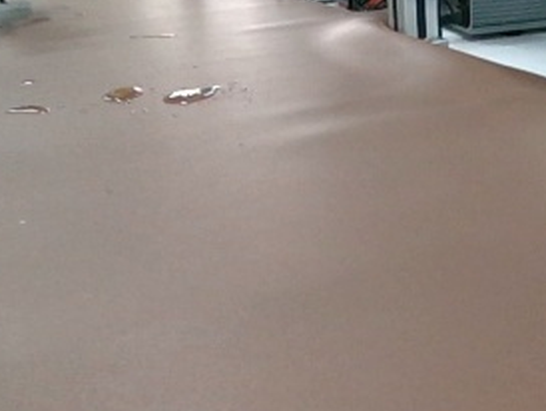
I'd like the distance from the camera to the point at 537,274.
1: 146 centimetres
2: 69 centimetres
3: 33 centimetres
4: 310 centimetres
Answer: 3
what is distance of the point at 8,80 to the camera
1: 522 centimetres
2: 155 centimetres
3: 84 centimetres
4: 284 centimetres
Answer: 3
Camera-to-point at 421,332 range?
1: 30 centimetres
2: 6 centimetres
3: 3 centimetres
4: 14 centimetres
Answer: 1
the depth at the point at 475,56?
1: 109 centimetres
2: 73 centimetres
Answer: 2
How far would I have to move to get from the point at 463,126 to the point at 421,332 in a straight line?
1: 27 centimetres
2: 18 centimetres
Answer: 1
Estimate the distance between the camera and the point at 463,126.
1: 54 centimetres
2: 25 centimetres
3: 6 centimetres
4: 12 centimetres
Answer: 1
